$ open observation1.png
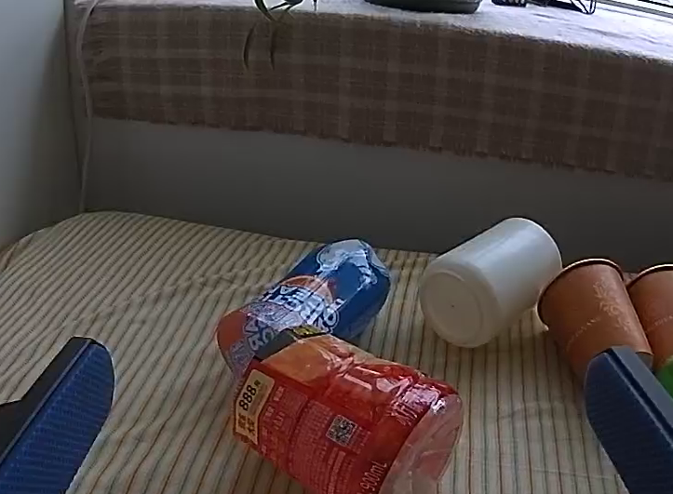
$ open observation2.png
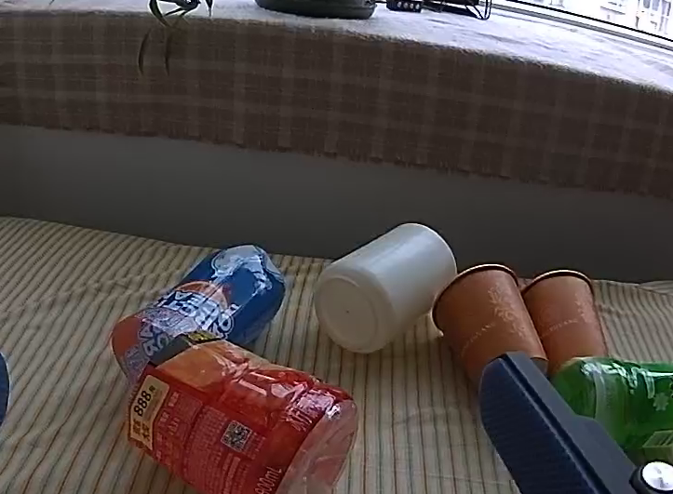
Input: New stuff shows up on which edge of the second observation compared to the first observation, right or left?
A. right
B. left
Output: A. right
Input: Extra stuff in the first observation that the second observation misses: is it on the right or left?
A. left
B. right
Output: A. left
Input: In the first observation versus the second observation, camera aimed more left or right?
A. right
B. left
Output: B. left
